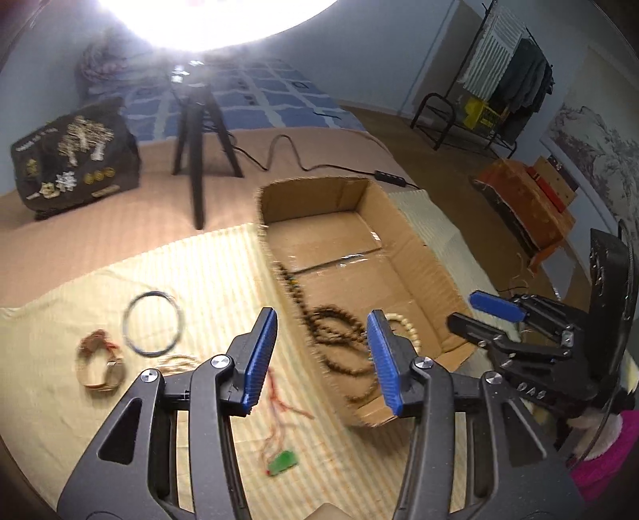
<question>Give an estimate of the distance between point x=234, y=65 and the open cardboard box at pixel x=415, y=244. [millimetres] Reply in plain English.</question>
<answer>My estimate is 987 mm.</answer>
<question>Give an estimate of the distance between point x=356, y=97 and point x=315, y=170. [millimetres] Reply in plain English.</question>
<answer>My estimate is 1572 mm.</answer>
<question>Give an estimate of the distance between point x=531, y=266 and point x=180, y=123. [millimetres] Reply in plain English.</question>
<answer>My estimate is 1659 mm.</answer>
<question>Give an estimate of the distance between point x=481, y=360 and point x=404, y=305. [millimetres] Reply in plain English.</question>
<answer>My estimate is 155 mm.</answer>
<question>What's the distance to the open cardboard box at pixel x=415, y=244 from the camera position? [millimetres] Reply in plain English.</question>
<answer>286 mm, roughly.</answer>
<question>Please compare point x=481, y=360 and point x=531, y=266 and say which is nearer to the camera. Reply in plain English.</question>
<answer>Point x=481, y=360.</answer>
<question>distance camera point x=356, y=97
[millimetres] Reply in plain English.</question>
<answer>About 1577 mm from the camera.</answer>
